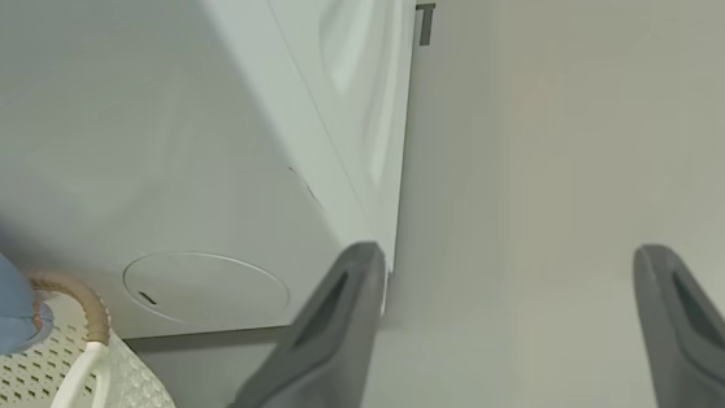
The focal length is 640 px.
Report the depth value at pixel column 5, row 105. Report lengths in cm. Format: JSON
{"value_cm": 35.8}

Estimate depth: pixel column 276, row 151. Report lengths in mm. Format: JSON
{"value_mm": 367}

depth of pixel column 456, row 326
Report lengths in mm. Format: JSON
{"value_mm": 511}

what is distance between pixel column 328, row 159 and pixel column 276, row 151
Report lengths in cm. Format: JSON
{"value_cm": 6.7}

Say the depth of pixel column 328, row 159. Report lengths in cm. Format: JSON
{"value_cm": 42.9}

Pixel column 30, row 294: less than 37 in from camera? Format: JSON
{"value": true}

